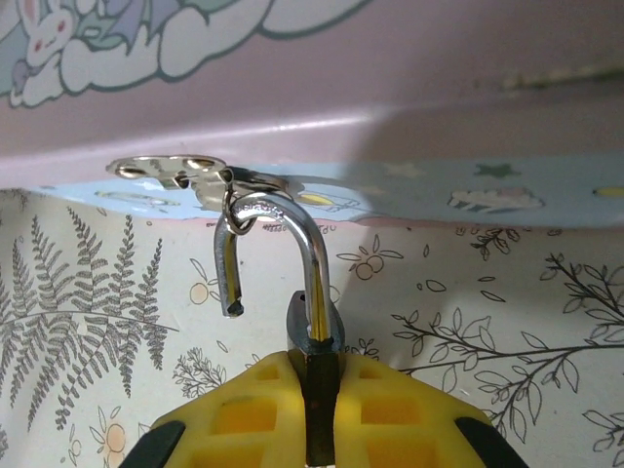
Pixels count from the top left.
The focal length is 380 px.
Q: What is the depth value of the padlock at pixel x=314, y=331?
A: 80 mm.
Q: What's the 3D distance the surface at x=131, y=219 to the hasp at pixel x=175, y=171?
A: 107 mm.
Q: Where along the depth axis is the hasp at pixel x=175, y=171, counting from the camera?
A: 68 mm.
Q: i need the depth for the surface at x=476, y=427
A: 60 mm.
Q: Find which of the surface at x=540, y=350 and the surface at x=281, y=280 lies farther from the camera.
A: The surface at x=281, y=280.
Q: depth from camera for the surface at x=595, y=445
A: 81 mm.
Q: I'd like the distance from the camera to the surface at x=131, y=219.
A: 161 mm.
